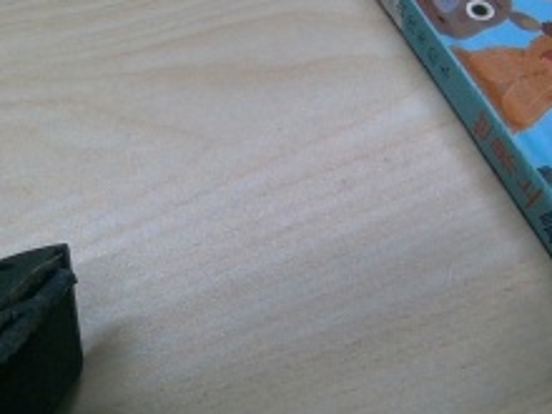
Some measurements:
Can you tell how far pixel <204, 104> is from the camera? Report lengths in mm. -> about 128 mm
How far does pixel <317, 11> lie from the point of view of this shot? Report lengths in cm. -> about 14.3 cm
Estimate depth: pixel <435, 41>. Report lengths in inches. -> about 5.0 in
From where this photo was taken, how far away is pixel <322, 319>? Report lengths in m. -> about 0.102 m
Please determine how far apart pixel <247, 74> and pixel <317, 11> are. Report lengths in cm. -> about 2.7 cm
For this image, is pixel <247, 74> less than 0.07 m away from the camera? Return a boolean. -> false
